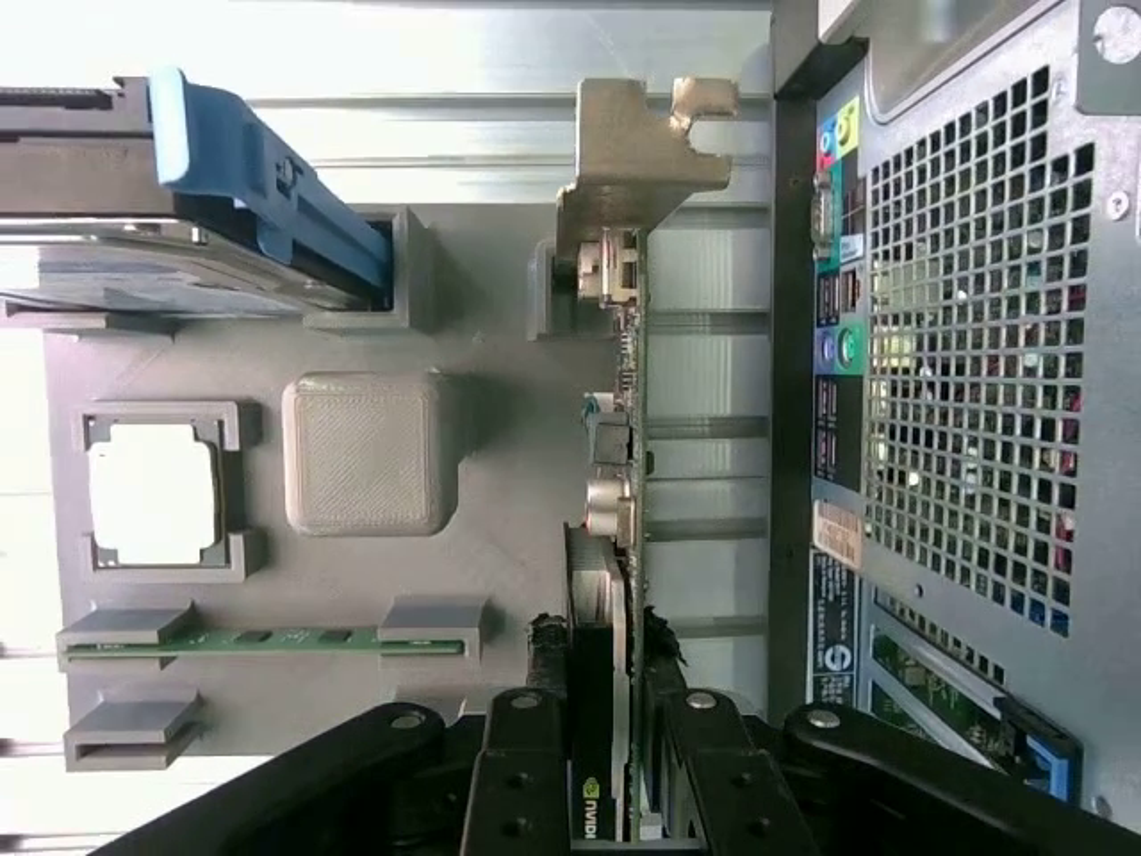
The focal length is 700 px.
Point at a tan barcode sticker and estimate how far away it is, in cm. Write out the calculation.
Location: (838, 530)
Endpoints: (837, 507), (837, 560)
Apparent size = 560 − 507 = 53 px
Actual size ≈ 1.8 cm
Depth = focal length × actual size ÷ apparent size = 700 × 1.8 ÷ 53 = 23.8 cm
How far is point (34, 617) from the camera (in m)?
0.27
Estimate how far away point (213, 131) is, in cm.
10.2
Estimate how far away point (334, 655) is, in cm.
26.6
